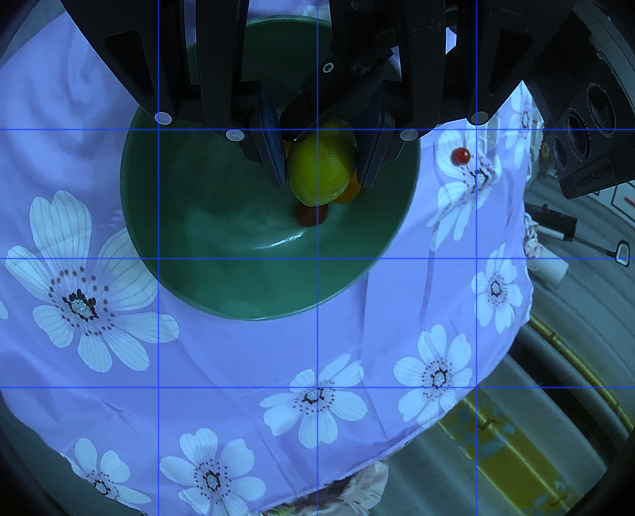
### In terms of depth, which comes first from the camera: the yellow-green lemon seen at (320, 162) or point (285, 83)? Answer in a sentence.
The yellow-green lemon seen at (320, 162) is closer.

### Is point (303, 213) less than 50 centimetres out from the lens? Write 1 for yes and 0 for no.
1

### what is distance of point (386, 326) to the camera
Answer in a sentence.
It's 42.6 centimetres away.

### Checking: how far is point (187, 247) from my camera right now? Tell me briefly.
Looks like 16.5 centimetres.

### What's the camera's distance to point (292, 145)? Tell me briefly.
Estimated at 10.7 centimetres.

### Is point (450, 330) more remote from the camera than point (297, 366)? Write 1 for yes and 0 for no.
1

